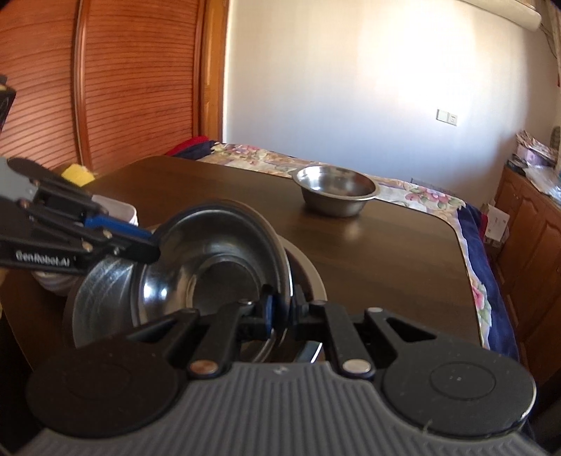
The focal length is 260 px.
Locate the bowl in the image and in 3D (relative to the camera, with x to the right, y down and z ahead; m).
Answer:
(210, 260), at (-0.047, 0.019, 0.167)

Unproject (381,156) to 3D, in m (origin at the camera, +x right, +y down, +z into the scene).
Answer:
(0.771, -0.581, 1.861)

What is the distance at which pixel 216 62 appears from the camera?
6.098 ft

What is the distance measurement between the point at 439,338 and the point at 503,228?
1914mm

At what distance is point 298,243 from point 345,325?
22.4cm

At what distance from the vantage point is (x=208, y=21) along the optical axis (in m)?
1.001

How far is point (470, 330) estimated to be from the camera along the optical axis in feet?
0.640

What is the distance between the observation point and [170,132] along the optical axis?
1154 millimetres

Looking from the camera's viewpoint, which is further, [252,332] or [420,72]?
[420,72]

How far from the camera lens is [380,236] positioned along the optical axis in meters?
0.323

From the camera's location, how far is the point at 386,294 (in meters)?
0.240

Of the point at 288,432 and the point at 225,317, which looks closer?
the point at 288,432

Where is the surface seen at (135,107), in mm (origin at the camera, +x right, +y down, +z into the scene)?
(-637, -538, 903)

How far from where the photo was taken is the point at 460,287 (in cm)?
24.5

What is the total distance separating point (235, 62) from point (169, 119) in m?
1.257

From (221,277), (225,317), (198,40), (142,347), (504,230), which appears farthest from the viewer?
(504,230)

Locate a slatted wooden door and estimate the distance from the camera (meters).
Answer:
[116, 81], 0.753 meters

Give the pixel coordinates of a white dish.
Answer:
(116, 210)

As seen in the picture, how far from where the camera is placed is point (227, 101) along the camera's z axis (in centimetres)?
215.1

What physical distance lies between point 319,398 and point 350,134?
206.4cm

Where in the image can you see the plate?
(100,284)
